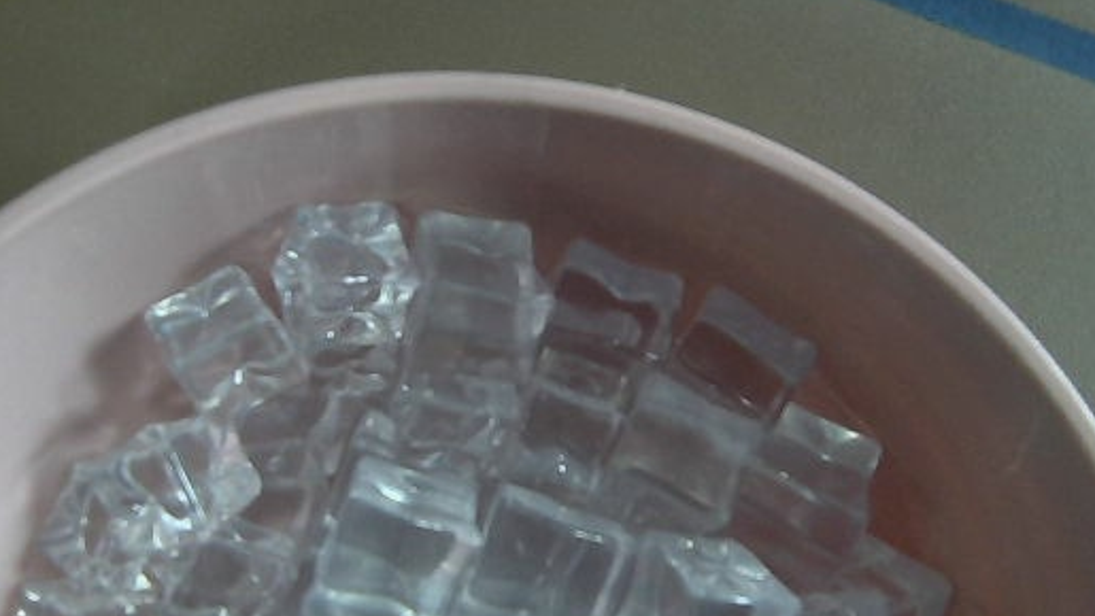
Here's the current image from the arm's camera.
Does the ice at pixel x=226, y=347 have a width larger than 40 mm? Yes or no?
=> No.
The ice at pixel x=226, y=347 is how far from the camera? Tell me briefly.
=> Depth: 170 mm.
